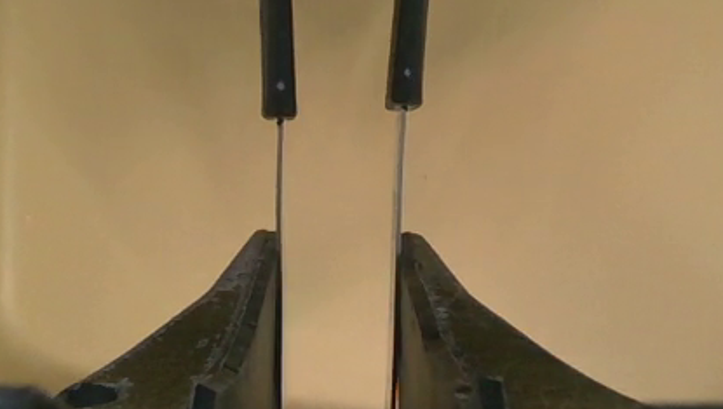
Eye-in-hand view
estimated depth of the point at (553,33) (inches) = 7
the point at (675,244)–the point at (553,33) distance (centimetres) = 6
